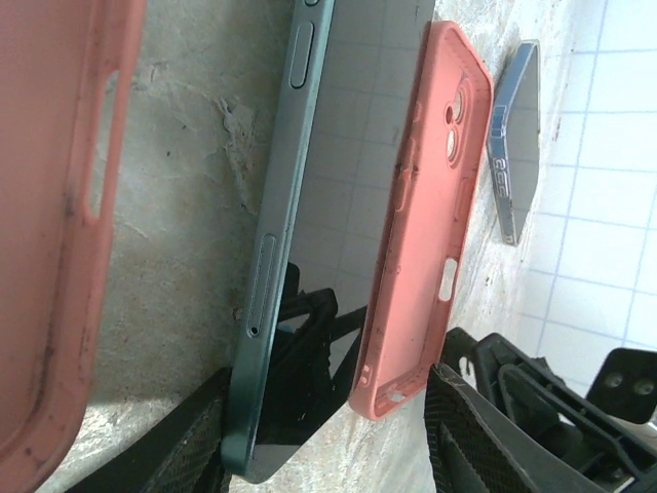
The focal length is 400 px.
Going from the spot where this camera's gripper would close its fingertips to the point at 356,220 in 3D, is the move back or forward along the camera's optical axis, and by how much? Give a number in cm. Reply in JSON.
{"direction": "forward", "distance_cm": 1.9}

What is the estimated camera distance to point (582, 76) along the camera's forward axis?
522 mm

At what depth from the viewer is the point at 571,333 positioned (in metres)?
0.534

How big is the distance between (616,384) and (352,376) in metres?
0.172

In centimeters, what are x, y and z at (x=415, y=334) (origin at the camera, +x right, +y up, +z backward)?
(4.1, -4.0, -18.8)

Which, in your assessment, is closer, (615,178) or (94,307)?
(94,307)

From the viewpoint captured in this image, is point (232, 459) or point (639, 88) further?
point (639, 88)

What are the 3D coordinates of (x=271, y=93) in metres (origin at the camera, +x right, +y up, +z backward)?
(-0.013, 0.035, -0.091)

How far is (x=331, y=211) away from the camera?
10.3 cm

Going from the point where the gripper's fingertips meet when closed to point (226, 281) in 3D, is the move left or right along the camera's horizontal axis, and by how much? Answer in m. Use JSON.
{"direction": "left", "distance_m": 0.024}

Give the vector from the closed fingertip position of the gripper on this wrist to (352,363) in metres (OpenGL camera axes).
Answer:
(0.007, -0.004, -0.036)

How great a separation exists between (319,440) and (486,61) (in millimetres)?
201

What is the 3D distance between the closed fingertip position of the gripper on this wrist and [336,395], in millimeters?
31

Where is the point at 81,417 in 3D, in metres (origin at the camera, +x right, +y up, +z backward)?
(-0.039, -0.027, -0.063)

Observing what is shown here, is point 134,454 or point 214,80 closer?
point 134,454

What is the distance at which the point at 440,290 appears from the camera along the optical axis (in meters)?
0.206

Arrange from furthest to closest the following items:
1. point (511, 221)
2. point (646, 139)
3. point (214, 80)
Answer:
1. point (646, 139)
2. point (511, 221)
3. point (214, 80)

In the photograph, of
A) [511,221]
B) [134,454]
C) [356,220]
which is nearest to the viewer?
[134,454]

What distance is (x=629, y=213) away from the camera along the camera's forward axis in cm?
49.7

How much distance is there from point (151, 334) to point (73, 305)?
17 mm

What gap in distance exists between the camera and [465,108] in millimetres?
188

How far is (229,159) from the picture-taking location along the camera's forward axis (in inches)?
3.36

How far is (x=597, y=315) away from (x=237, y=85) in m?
0.583

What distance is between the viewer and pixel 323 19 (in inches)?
3.30

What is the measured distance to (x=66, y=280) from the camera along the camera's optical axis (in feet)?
0.203

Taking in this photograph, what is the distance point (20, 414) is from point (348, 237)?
79 mm

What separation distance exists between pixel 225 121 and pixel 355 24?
0.041 metres
